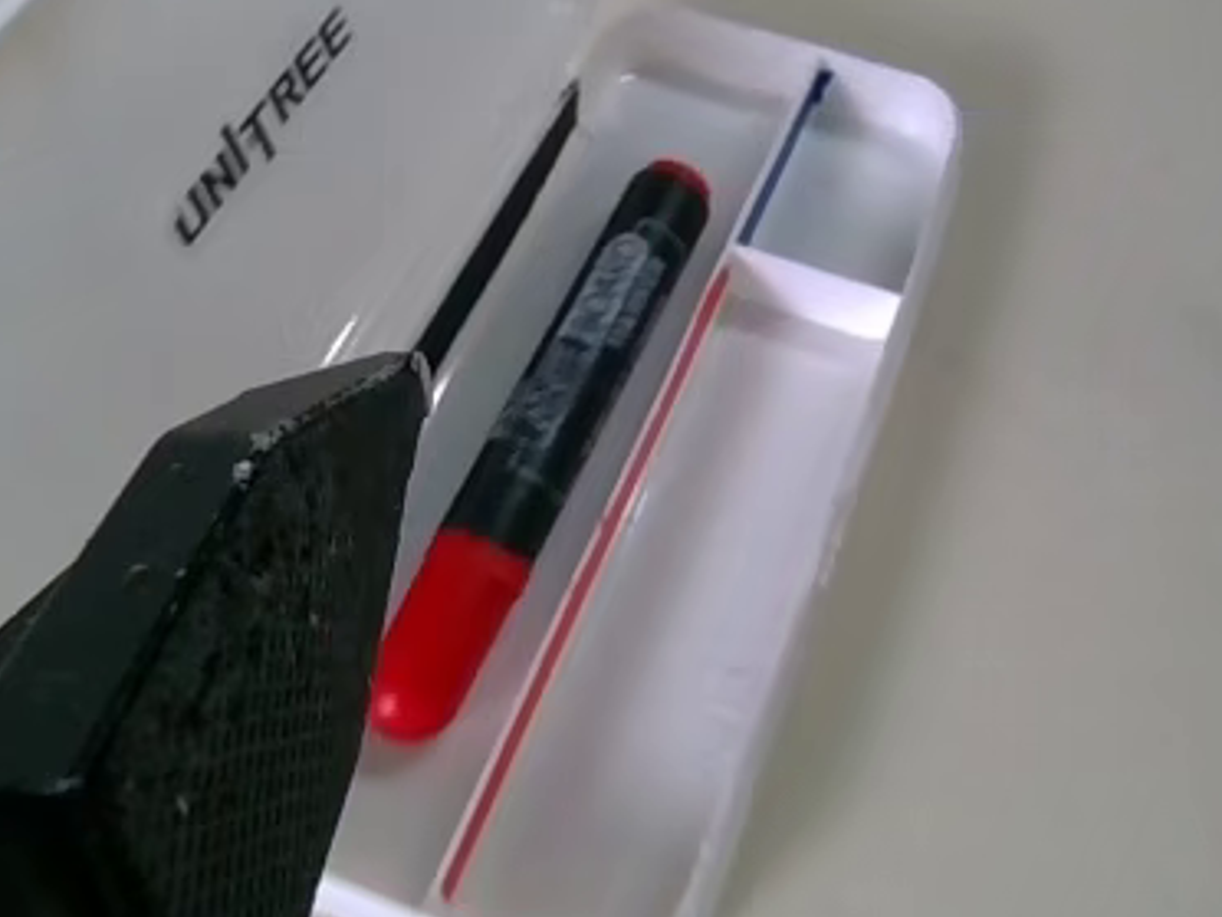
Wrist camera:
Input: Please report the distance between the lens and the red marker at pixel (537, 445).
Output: about 23.0 cm
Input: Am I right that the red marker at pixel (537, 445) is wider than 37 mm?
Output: no
